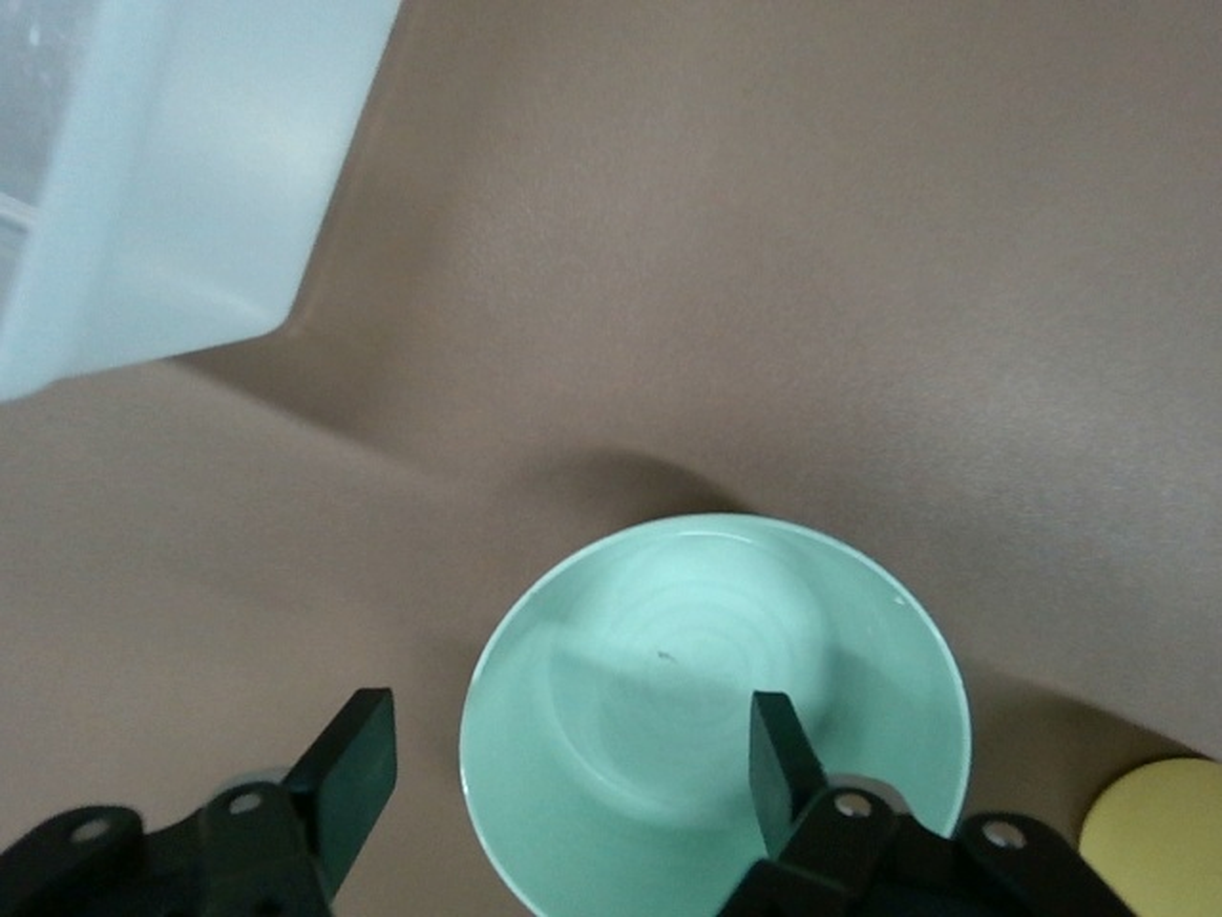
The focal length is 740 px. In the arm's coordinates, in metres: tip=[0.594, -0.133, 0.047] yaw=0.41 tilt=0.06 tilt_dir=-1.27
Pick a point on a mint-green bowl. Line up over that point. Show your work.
Mint-green bowl: pixel (608, 698)
Going straight down, the gripper lands at: (581, 664)
Offset right in the image ≈ 0.006 m
Offset up in the image ≈ -0.010 m
Image right, in the arm's axes = (cos(yaw), sin(yaw)) = (cos(0.41), sin(0.41)) = (0.917, 0.399)
Image up, in the arm's axes = (-sin(yaw), cos(yaw)) = (-0.399, 0.917)
Move = offset right * image right + offset up * image up = 0.006 * (0.917, 0.399) + (-0.010) * (-0.399, 0.917) = (0.009, -0.007) m
New position = tip + move = (0.594, -0.133) + (0.009, -0.007) = (0.603, -0.140) m
Distance to move = sqrt(0.009^2 + (-0.007)^2) = 0.011 m
Lined up before moving (within 0.02 m)? 0.011 < 0.02, so yes
